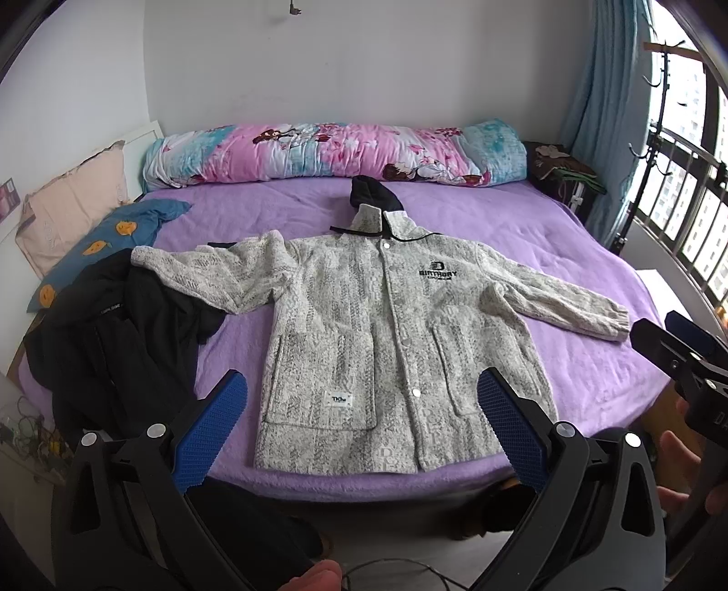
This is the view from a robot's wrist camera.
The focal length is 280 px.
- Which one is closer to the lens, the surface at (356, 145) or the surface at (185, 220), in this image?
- the surface at (185, 220)
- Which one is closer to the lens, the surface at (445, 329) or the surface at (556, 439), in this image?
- the surface at (556, 439)
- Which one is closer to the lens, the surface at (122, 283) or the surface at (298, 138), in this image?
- the surface at (122, 283)
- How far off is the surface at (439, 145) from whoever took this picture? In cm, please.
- around 113.8 centimetres
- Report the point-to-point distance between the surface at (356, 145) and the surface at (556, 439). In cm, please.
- around 121.1 centimetres
